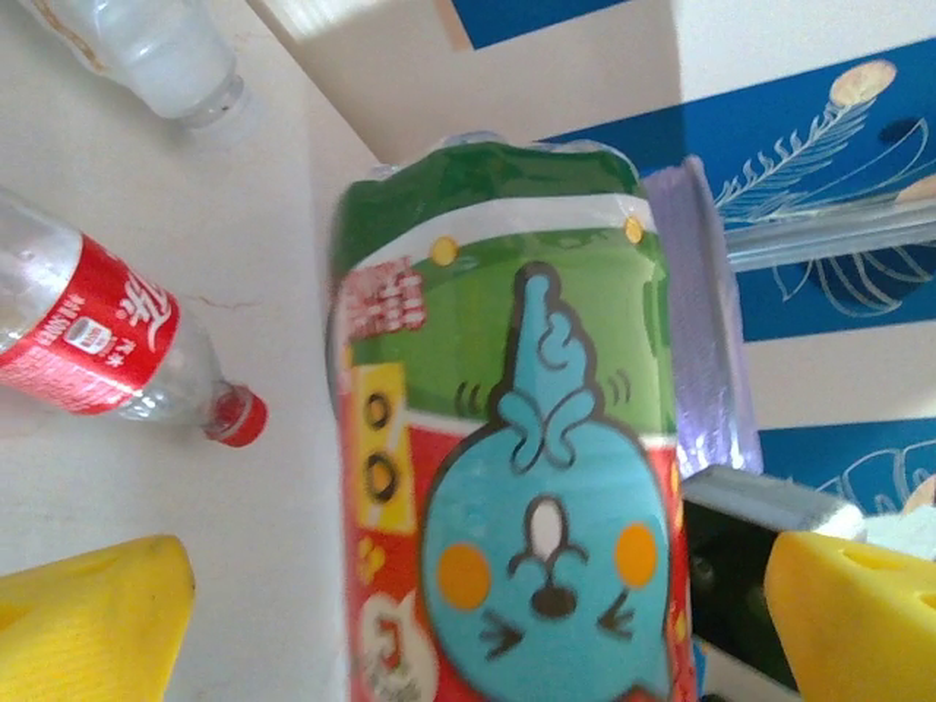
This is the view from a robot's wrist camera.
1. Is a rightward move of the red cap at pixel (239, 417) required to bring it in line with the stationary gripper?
Yes
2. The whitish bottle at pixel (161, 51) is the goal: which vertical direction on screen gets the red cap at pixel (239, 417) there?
Up
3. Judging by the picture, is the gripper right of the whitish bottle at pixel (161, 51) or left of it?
Right
